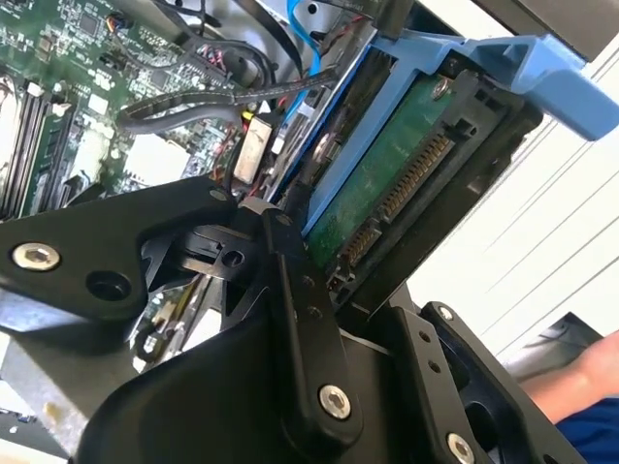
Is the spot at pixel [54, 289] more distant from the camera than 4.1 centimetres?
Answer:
Yes.
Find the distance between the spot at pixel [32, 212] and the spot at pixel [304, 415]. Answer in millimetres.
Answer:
About 382 millimetres.
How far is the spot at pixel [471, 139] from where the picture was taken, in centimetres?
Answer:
About 8.8 centimetres.
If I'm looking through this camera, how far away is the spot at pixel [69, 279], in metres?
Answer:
About 0.065 metres.
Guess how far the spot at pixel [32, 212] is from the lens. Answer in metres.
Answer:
About 0.345 metres.
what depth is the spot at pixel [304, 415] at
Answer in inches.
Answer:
About 2.4 inches.
